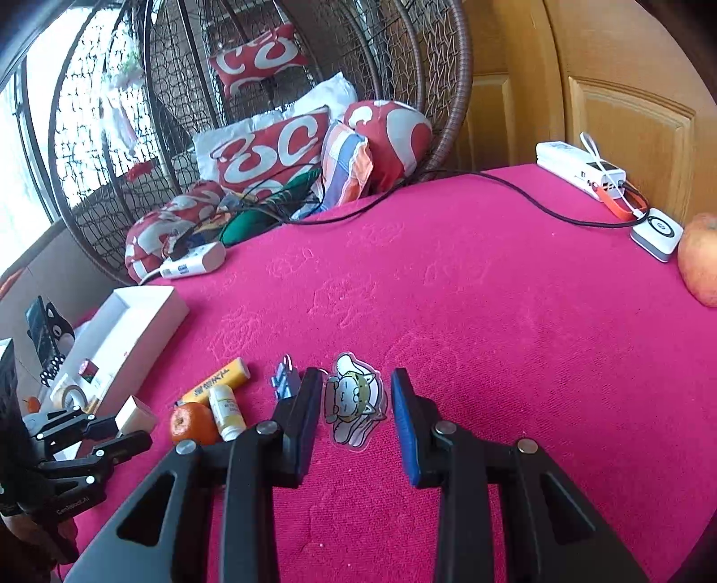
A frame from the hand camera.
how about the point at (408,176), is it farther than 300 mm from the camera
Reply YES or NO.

YES

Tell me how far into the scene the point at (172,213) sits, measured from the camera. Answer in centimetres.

Approximately 52.6 cm

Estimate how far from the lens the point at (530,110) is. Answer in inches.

Approximately 13.1 in

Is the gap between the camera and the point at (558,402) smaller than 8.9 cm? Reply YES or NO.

NO

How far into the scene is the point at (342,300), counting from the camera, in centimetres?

Approximately 24.3 cm

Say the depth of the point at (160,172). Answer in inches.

Approximately 25.7 in

